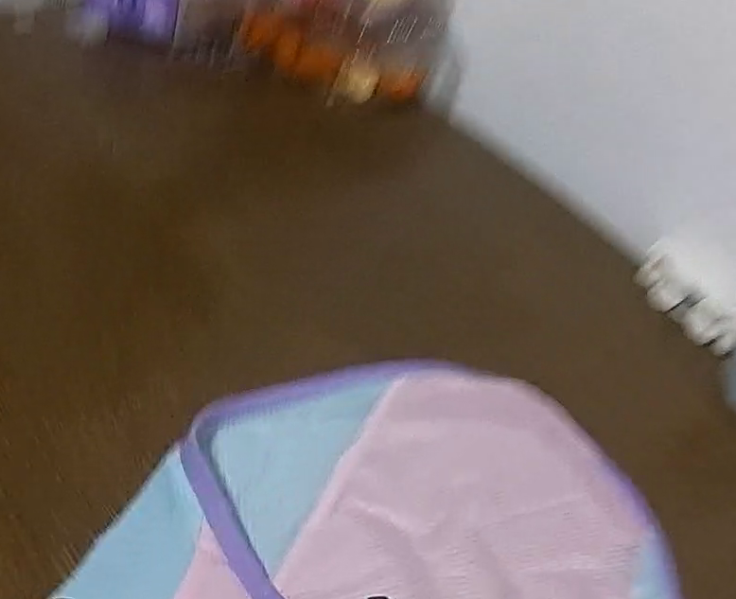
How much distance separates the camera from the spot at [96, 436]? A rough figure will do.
Maybe 32 cm.

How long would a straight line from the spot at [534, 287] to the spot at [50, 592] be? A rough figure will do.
I get 39 cm.

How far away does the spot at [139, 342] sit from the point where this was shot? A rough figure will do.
It's roughly 37 cm from the lens.

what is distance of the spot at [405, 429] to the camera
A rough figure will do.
Somewhere near 37 cm.

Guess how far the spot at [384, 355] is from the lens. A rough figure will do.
About 42 cm from the camera.

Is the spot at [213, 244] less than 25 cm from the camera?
Nope

